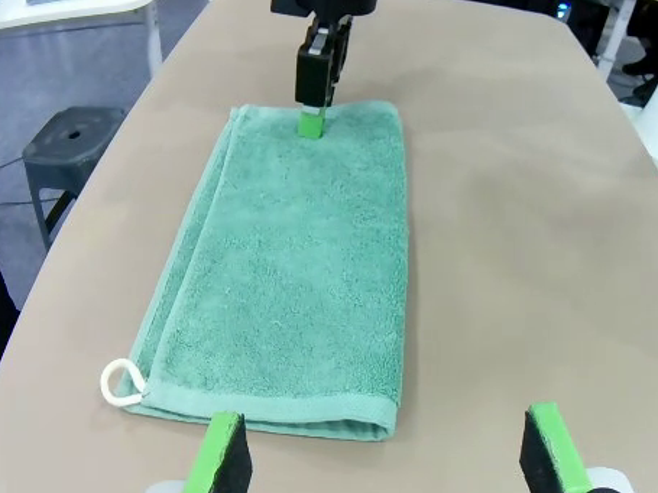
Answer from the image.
The width across the mint green towel works out to 185 millimetres.
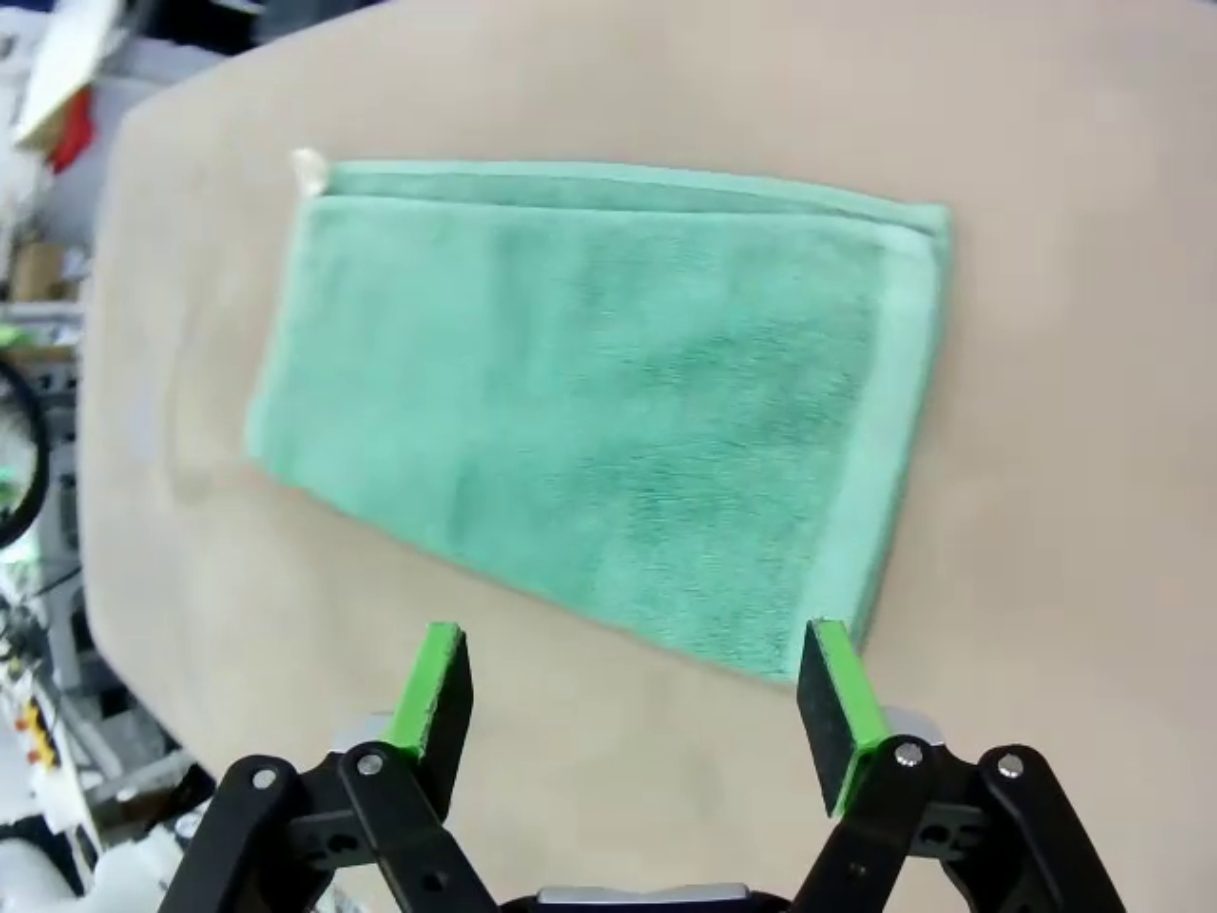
The width across the towel works out to 186 millimetres.
